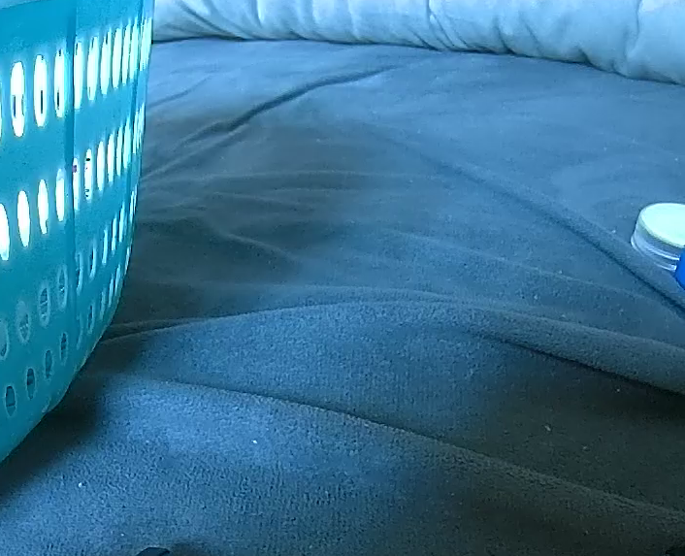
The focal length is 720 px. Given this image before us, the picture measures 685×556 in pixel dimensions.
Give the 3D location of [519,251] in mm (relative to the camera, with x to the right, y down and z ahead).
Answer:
(60, -10, 244)

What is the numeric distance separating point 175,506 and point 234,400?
0.033 meters

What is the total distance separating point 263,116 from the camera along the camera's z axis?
44.3 cm

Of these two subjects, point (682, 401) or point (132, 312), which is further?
point (132, 312)

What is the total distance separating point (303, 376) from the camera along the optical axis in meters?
0.184

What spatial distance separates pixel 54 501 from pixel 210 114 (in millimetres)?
345

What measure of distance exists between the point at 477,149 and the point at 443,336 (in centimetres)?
17.7

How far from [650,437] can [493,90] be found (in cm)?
33.4

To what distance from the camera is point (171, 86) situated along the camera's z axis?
57.4 cm

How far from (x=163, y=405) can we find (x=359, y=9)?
0.509 m

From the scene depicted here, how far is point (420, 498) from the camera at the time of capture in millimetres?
146

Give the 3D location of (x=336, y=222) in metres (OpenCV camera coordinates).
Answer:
(-0.003, -0.021, 0.280)

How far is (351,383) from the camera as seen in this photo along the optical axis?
179mm

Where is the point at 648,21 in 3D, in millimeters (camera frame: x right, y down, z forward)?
(206, -186, 451)

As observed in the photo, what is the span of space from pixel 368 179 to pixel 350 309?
4.95 inches

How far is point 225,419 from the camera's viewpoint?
0.172m

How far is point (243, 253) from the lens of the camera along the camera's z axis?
262mm

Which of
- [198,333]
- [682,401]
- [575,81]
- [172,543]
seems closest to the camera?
[172,543]

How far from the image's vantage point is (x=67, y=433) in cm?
17.9

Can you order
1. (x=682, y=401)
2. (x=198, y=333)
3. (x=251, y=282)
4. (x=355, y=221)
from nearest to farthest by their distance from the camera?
(x=682, y=401) < (x=198, y=333) < (x=251, y=282) < (x=355, y=221)

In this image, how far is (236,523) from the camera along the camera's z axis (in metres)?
0.148

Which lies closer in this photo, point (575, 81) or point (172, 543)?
point (172, 543)

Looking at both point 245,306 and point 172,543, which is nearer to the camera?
point 172,543
